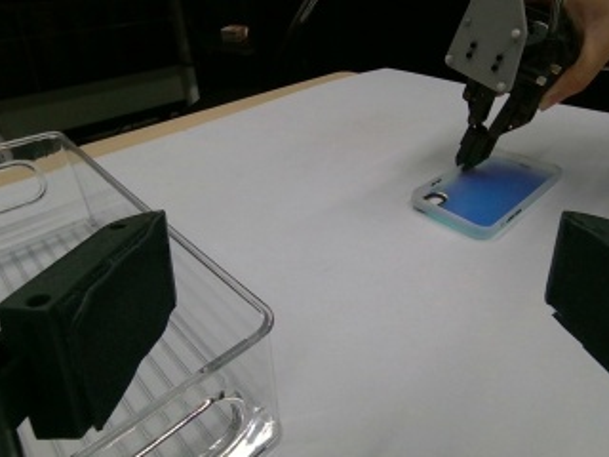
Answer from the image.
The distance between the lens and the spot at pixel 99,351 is 7 cm.
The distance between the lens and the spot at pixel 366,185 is 38 cm.
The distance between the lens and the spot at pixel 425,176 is 39 cm.
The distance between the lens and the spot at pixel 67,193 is 33 cm.
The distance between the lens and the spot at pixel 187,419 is 14 cm.
